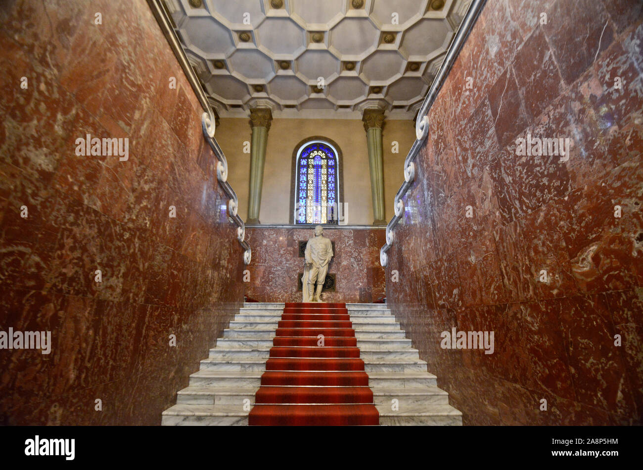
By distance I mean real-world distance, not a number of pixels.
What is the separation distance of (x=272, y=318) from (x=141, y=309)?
10.5 feet

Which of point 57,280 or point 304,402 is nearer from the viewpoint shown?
point 57,280

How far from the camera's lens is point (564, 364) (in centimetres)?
189

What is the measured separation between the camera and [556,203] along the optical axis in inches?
78.3

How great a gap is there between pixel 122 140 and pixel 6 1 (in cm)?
105

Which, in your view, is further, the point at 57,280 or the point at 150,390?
the point at 150,390

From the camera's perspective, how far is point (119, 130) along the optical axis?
2.56 meters

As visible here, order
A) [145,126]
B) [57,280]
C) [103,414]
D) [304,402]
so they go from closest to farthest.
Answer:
1. [57,280]
2. [103,414]
3. [145,126]
4. [304,402]

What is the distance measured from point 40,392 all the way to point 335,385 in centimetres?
289

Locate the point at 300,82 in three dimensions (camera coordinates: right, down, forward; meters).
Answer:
(-0.80, -5.81, 12.24)

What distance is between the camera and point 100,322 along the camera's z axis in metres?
2.30

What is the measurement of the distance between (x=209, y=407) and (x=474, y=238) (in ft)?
10.7

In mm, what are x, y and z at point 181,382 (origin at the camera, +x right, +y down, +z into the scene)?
(-1605, 1688, 3660)

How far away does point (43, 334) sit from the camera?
71.8 inches

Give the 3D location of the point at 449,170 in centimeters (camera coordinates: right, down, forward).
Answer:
(141, -72, 353)

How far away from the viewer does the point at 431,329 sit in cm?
405

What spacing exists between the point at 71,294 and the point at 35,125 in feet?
3.39

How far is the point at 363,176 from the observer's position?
12.7m

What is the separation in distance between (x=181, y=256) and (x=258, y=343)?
1955 mm

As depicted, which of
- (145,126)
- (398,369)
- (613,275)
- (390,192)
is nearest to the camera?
(613,275)

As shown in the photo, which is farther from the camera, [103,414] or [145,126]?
[145,126]

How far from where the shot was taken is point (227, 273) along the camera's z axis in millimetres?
5473
